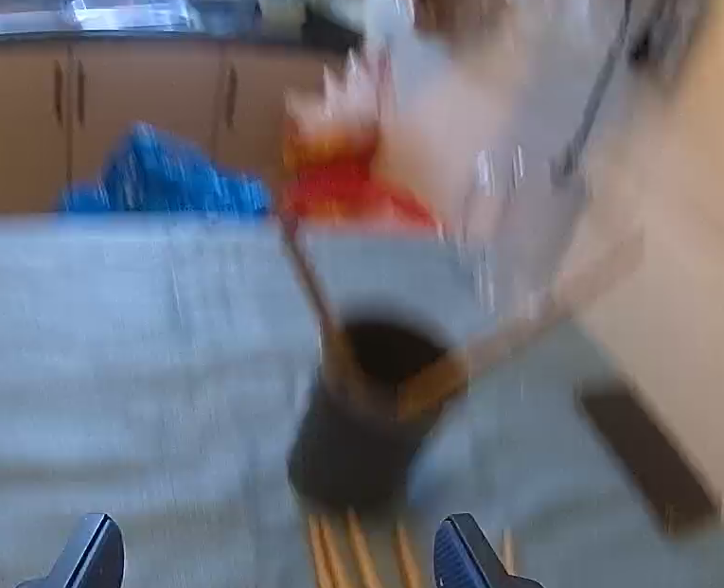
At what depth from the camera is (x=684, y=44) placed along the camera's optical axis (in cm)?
58.4

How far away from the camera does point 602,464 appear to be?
42.6 cm

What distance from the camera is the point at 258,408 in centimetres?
38.0

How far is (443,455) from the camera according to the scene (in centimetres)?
38.9

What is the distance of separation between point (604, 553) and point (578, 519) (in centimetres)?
3.2

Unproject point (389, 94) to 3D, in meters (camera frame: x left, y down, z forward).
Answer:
(-0.071, -0.457, 1.281)

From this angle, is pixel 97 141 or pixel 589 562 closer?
pixel 589 562

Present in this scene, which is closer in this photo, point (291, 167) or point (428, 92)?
point (428, 92)

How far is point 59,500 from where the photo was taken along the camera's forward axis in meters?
0.28

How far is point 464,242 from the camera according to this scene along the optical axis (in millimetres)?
609

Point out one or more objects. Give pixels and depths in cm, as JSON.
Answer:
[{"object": "dark cup", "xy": [366, 419], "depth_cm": 27.9}, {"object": "grey cloth", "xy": [97, 405], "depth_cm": 34.2}]

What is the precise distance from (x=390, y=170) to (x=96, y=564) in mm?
1256

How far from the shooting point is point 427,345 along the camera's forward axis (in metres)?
0.33

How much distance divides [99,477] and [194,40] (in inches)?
48.17

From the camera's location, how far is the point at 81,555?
0.277 feet

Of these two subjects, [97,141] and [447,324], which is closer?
[447,324]

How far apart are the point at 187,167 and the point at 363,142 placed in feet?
1.75

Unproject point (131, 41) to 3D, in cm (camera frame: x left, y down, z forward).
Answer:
(51.2, -61.0, 120.0)
